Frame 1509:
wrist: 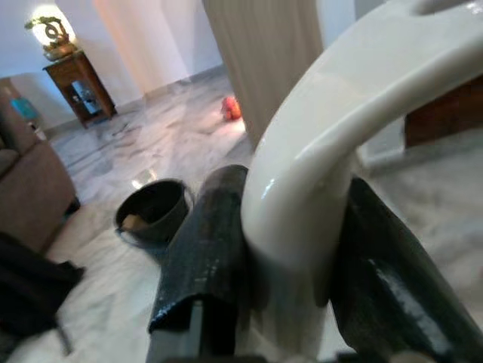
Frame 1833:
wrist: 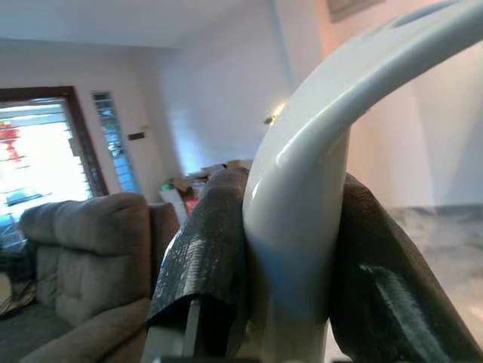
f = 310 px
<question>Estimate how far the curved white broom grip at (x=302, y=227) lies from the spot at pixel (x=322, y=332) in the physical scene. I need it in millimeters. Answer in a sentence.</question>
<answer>That's roughly 32 mm.</answer>
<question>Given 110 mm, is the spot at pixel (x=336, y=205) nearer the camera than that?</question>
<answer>Yes</answer>
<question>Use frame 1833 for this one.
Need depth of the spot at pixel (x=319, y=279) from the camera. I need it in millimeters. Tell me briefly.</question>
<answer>63 mm or so.</answer>
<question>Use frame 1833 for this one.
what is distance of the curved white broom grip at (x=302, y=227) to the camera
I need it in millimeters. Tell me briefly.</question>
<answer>58 mm from the camera.</answer>
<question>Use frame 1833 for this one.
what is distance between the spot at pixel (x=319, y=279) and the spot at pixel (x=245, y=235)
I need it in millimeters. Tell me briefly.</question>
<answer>Estimated: 18 mm.</answer>
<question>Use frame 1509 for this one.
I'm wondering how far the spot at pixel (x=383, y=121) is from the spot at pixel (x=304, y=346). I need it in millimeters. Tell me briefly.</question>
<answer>About 60 mm apart.</answer>
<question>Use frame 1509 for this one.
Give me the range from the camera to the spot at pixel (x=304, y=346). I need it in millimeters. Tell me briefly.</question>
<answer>About 80 mm from the camera.</answer>
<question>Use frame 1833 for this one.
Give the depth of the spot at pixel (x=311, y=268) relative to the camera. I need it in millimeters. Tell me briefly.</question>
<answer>Maybe 61 mm.</answer>
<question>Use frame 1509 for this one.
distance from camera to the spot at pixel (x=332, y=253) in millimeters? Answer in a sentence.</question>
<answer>Its depth is about 64 mm.</answer>
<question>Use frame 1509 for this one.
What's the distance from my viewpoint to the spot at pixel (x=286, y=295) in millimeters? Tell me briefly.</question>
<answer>Somewhere near 66 mm.</answer>
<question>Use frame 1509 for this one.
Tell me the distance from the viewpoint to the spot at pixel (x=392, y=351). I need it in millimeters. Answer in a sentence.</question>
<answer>Its depth is about 70 mm.</answer>
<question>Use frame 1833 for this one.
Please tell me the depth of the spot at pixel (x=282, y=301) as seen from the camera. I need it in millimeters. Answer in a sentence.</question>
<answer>The camera is 64 mm from the spot at pixel (x=282, y=301).</answer>
